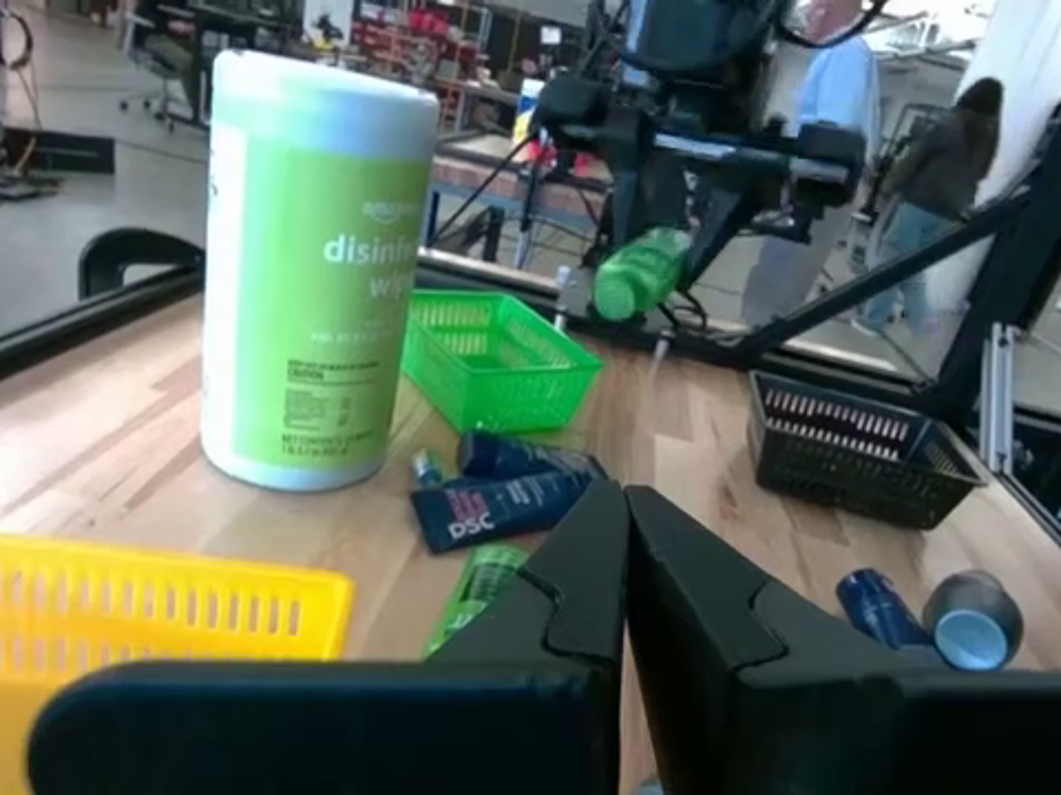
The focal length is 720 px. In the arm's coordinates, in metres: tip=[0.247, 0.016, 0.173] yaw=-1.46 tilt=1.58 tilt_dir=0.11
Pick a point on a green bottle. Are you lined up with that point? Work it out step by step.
Green bottle: at (635, 277)
Where the gripper would land, going straight down: below the picture
Offset right in the picture ≈ 0.031 m
Offset up in the picture ≈ 0.266 m
Picture right, in the arm's axes = (cos(yaw), sin(yaw)) = (cos(-1.46), sin(-1.46)) = (0.111, -0.994)
Picture up, in the arm's axes = (-sin(yaw), cos(yaw)) = (0.994, 0.111)
Move = offset right · picture right + offset up · picture up = 0.031 · (0.111, -0.994) + 0.266 · (0.994, 0.111) = (0.268, -0.001) m
New position = tip + move = (0.247, 0.016) + (0.268, -0.001) = (0.515, 0.015) m
Distance to move = √(0.268² + (-0.001)²) = 0.268 m
Lined up (within 0.02 m)? 0.268 ≥ 0.02, so no
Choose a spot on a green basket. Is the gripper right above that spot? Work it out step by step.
Green basket: at (502, 374)
Where the gripper would land, going straight down: below the picture
Offset right in the picture ≈ -0.025 m
Offset up in the picture ≈ 0.371 m
Picture right, in the arm's axes = (cos(yaw), sin(yaw)) = (cos(-1.46), sin(-1.46)) = (0.111, -0.994)
Picture up, in the arm's axes = (-sin(yaw), cos(yaw)) = (0.994, 0.111)
Move = offset right · picture right + offset up · picture up = -0.025 · (0.111, -0.994) + 0.371 · (0.994, 0.111) = (0.366, 0.066) m
New position = tip + move = (0.247, 0.016) + (0.366, 0.066) = (0.613, 0.082) m
Distance to move = √(0.366² + 0.066²) = 0.372 m
Lined up (within 0.02 m)? 0.372 ≥ 0.02, so no
